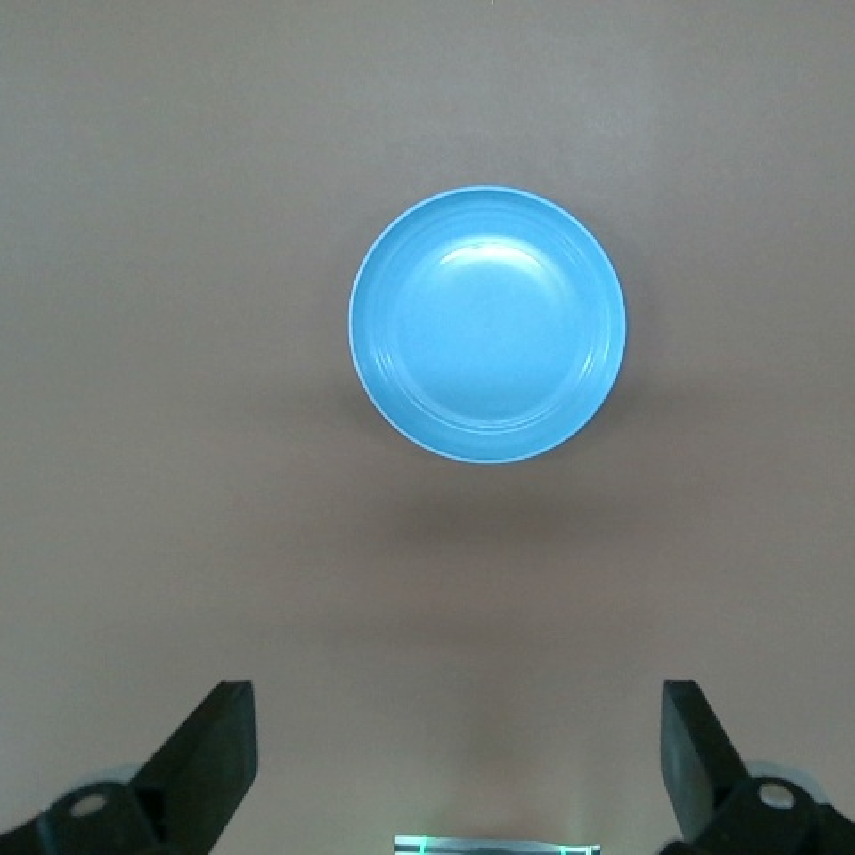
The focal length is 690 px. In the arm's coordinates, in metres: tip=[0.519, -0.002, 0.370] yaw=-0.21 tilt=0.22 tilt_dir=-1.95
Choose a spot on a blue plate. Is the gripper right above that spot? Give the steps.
Blue plate: pixel (488, 310)
Going straight down, the gripper lands at: (507, 371)
Gap right in the picture ~ -0.013 m
Gap up in the picture ~ 0.044 m
Picture right, in the arm's axes = (cos(yaw), sin(yaw)) = (cos(-0.21), sin(-0.21)) = (0.978, -0.208)
Picture up, in the arm's axes = (-sin(yaw), cos(yaw)) = (0.208, 0.978)
Move = gap right * picture right + gap up * picture up = -0.013 * (0.978, -0.208) + 0.044 * (0.208, 0.978) = (-0.004, 0.046) m
Target = tip + move = (0.519, -0.002) + (-0.004, 0.046) = (0.515, 0.044) m
Distance to move = sqrt((-0.004)**2 + 0.046**2) = 0.046 m
Lined up (within 0.02 m)? 0.046 >= 0.02, so no
